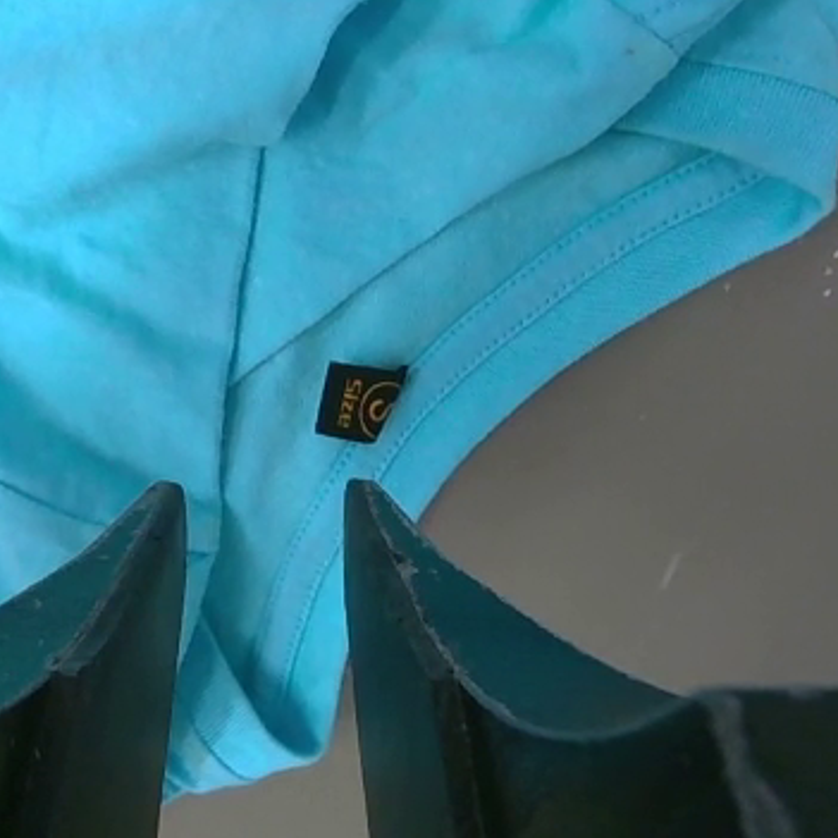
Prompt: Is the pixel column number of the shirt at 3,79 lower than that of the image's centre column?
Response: Yes.

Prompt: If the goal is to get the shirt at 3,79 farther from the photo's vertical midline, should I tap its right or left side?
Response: Right.

